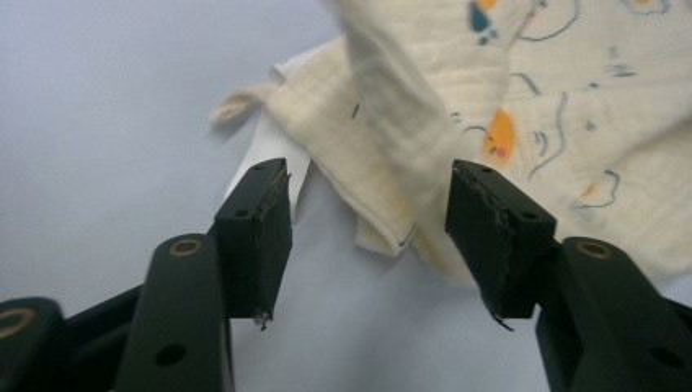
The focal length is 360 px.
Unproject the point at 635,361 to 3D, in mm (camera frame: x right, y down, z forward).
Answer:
(39, 23, 48)

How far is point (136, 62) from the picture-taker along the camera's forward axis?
15.8 centimetres

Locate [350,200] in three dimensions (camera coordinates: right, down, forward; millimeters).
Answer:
(2, 1, 140)

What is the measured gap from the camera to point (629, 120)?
169 mm

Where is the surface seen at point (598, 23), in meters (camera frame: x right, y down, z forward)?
(0.136, -0.093, 0.190)

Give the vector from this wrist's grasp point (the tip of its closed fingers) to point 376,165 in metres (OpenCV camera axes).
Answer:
(0.008, -0.008, 0.037)

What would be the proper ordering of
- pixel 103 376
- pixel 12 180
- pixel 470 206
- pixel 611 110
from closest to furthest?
pixel 103 376 < pixel 470 206 < pixel 12 180 < pixel 611 110

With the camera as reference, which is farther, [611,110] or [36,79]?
[611,110]

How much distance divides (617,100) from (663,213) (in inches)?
2.26

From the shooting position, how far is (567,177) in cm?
16.1

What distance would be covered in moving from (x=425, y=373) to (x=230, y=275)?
0.331 feet

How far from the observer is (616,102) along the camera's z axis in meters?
0.173

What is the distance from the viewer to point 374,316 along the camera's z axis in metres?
0.146

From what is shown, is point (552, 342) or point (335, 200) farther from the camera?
point (335, 200)

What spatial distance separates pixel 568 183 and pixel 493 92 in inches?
2.14

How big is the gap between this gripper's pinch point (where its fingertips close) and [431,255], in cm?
5.8

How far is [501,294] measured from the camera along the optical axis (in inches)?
3.22

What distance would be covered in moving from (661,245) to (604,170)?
4.0cm

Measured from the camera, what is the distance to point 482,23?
0.177 metres

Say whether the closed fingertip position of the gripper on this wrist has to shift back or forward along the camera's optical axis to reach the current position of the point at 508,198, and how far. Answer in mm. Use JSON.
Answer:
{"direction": "back", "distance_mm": 23}

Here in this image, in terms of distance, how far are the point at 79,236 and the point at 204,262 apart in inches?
4.06

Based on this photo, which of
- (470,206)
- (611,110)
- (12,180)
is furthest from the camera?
(611,110)

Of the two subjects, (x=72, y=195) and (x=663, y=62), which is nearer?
(x=72, y=195)

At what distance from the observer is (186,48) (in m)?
0.163

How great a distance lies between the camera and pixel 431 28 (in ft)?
0.568

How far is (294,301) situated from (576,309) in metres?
0.104

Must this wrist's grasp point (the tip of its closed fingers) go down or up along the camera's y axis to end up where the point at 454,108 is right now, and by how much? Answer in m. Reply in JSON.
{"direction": "up", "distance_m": 0.035}
